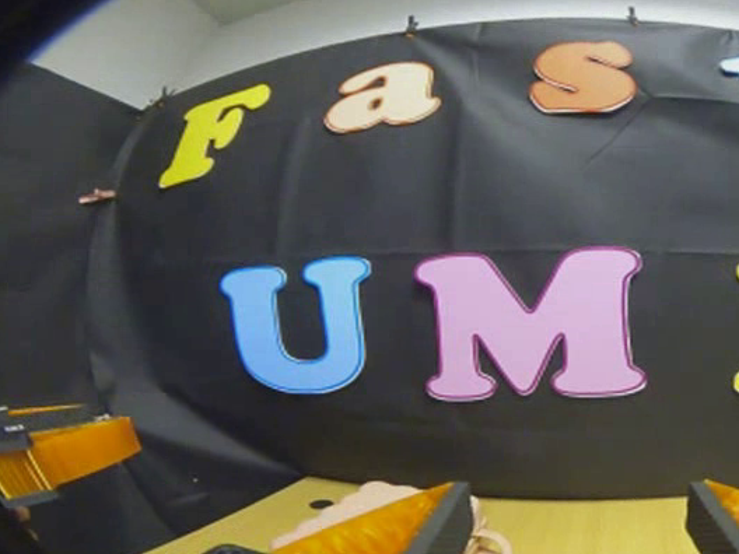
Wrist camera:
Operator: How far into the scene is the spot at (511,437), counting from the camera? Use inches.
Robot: 24.8
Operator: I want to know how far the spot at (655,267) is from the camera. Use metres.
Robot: 0.535
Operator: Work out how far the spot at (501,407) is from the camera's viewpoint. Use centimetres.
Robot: 63.7
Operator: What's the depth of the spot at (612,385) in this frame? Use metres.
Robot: 0.555
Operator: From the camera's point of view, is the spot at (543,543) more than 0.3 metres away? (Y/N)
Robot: Y.
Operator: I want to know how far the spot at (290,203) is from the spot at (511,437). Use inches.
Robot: 26.0
